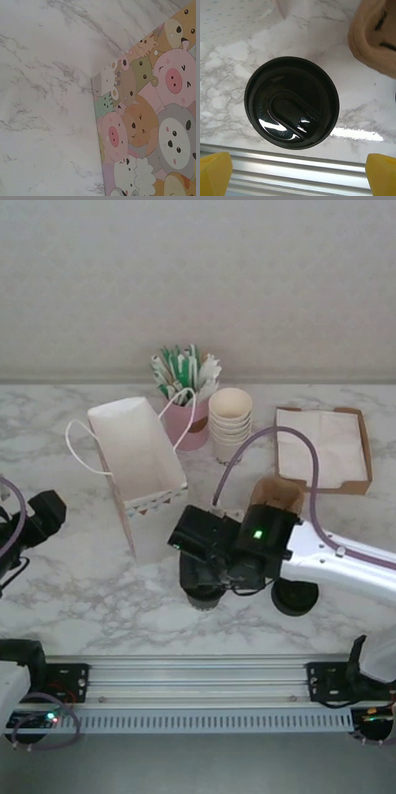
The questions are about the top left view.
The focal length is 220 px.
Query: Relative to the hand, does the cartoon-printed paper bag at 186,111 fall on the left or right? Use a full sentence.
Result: Relative to the end effector, the cartoon-printed paper bag at 186,111 falls on the right.
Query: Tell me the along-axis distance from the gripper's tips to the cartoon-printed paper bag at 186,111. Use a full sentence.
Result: Counting only the direction the gripper points, the cartoon-printed paper bag at 186,111 is ahead of the jaw tips by 0.110 m.
